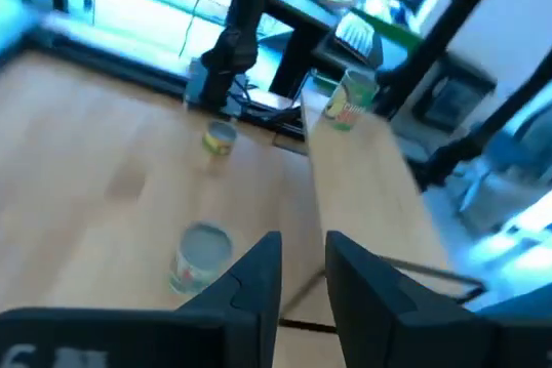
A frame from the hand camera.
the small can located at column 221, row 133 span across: 5.6cm
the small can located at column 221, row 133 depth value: 63.8cm
